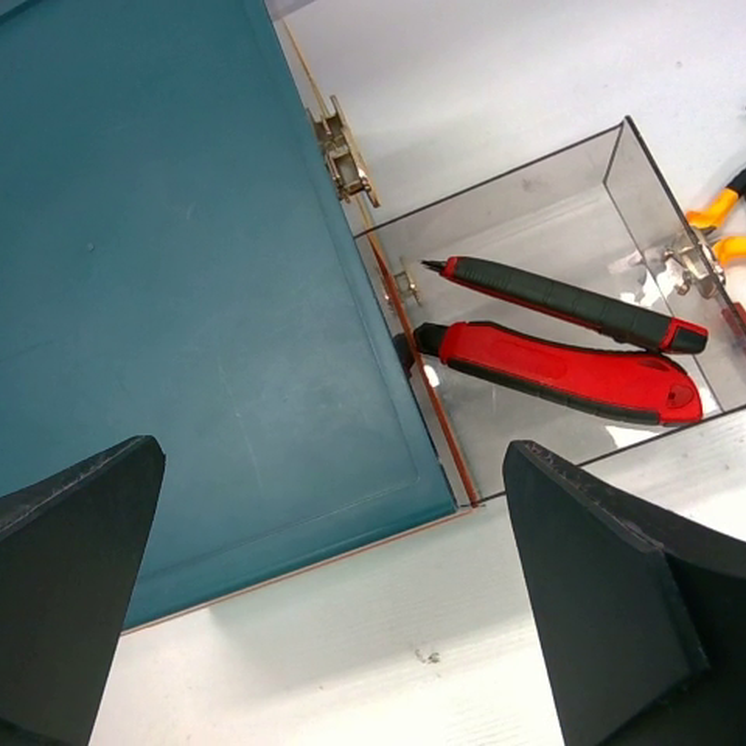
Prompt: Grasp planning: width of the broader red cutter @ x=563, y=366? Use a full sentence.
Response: The estimated width of the broader red cutter @ x=563, y=366 is 3.3 cm.

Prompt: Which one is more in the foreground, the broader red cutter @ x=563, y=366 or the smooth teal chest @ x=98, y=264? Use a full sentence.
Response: Looking at the broader red cutter @ x=563, y=366 and the smooth teal chest @ x=98, y=264, what sits nearer the lens is the smooth teal chest.

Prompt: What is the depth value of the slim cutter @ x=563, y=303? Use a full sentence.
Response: From where the picture was taken, the slim cutter @ x=563, y=303 is about 32.4 cm away.

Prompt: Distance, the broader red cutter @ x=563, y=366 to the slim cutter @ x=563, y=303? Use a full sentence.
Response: Taking depth into account, the broader red cutter @ x=563, y=366 and the slim cutter @ x=563, y=303 are 3.4 cm apart.

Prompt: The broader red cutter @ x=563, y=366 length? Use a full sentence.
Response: The longest measurement of the broader red cutter @ x=563, y=366 is around 15.4 cm.

